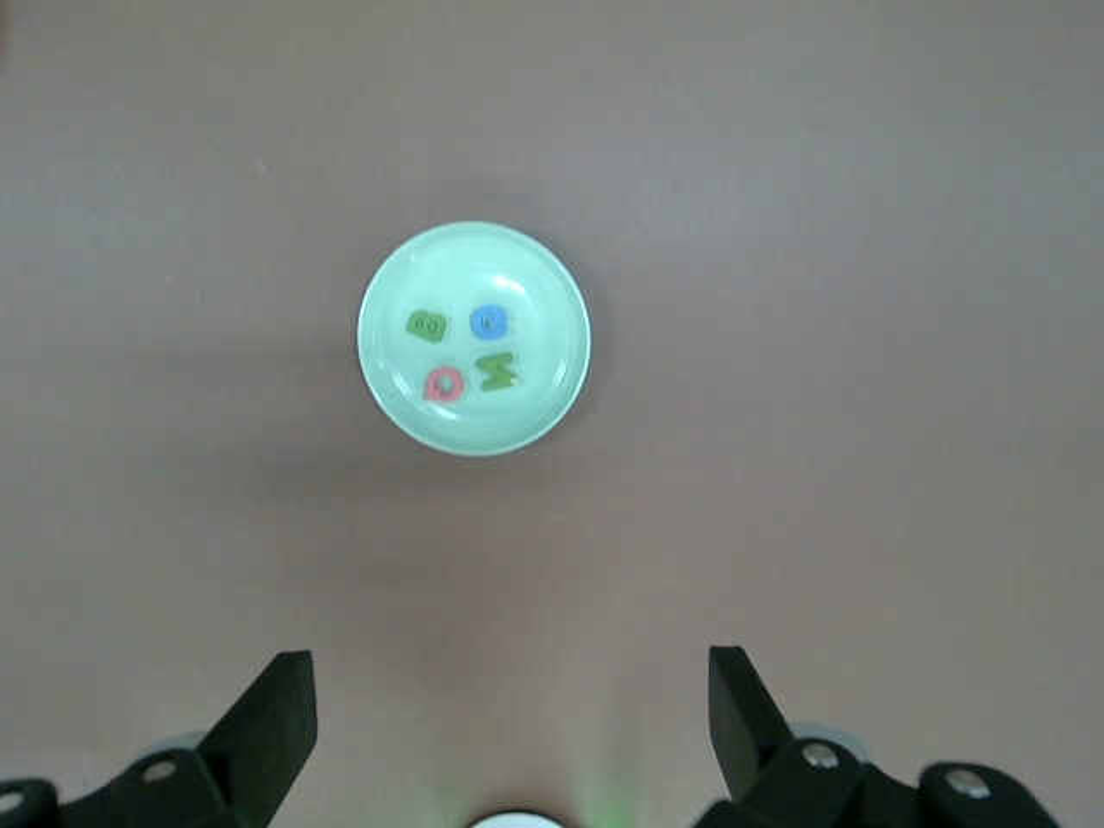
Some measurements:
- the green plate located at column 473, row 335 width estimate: 0.196m
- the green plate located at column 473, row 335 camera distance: 0.588m
